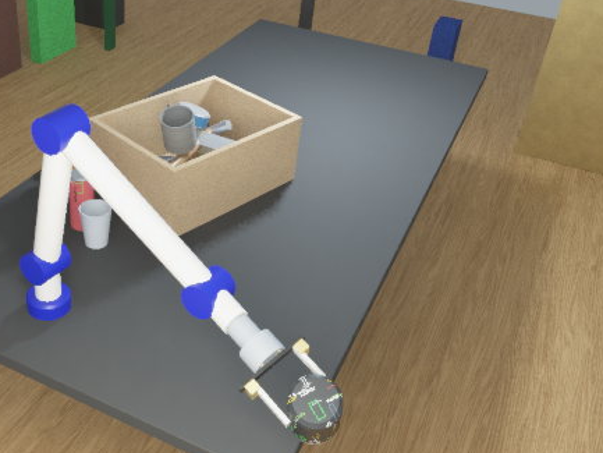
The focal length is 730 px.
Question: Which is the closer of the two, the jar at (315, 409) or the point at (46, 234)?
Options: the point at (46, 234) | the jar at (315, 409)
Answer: the jar at (315, 409)

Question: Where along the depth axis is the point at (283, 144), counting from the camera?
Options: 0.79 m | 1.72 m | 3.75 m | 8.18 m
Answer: 1.72 m

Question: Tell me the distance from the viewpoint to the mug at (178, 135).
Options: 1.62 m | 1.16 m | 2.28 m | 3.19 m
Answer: 1.62 m

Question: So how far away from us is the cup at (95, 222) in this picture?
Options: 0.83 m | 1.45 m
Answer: 1.45 m

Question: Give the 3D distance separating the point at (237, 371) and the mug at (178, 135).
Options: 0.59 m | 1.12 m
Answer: 0.59 m

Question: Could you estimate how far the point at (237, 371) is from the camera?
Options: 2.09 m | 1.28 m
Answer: 1.28 m

